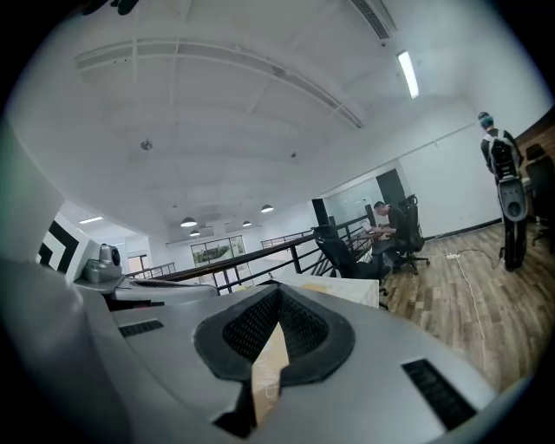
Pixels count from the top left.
(1) Where along the depth axis is the surface at [381, 295], counting from the camera in meters? Return JSON.
Solution: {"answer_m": 1.36}
(2) Tell me the distance from the viewpoint to the surface at [297, 108]. (Unit: meters) Return JSON.
Solution: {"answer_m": 2.40}
(3) How far away does the surface at [211, 120] sit from the point where this was shot in meters? Return JSON.
Solution: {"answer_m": 2.14}
